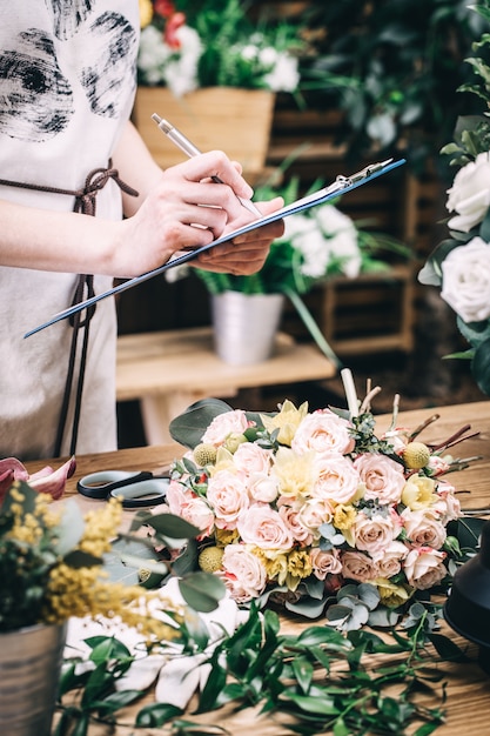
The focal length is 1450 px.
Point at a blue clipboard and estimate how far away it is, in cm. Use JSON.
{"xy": [253, 226], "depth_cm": 110.3}
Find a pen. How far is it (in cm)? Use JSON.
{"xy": [193, 153], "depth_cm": 129.1}
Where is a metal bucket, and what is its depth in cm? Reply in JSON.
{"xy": [246, 326], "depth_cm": 223.3}
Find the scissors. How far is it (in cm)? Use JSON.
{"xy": [126, 487], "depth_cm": 121.6}
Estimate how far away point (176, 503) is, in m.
1.091
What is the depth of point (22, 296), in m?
1.344
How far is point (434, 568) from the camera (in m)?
1.058
